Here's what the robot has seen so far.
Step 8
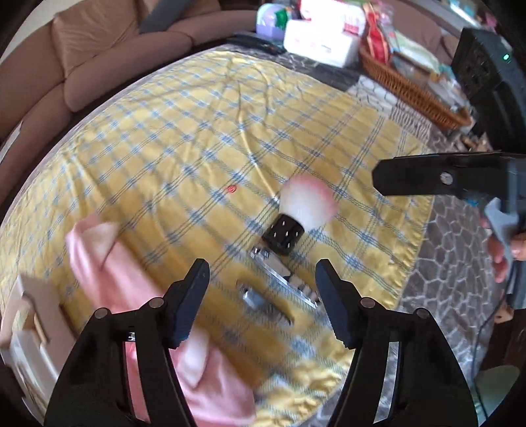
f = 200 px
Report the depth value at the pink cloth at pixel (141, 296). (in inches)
about 4.8 inches
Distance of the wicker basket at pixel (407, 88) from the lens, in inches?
about 10.0 inches
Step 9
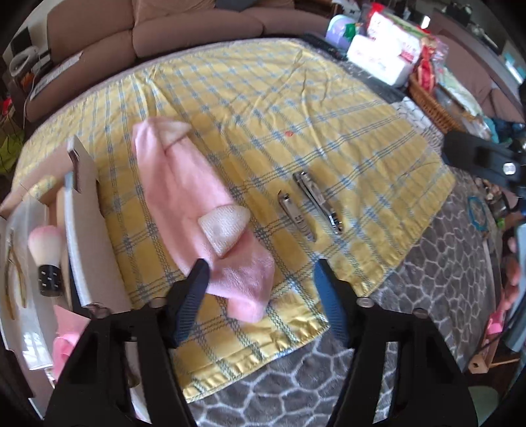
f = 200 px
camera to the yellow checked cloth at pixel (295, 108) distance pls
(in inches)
about 10.1 inches
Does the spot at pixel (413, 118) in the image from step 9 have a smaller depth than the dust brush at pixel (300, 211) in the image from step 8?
nope
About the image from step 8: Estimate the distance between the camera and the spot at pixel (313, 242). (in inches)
about 6.7 inches
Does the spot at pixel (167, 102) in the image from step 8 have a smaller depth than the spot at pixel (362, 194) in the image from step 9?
nope
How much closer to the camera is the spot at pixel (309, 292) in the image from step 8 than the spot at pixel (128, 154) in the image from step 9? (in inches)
1.7 inches
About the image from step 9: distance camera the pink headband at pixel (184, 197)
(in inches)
about 6.4 inches
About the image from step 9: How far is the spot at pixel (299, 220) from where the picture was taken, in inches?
about 7.0 inches
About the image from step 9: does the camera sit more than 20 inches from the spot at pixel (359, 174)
nope
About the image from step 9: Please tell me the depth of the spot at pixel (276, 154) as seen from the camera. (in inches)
about 8.4 inches
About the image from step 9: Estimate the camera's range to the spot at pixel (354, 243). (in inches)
about 6.9 inches
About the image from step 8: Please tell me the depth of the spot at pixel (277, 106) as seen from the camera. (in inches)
about 10.2 inches
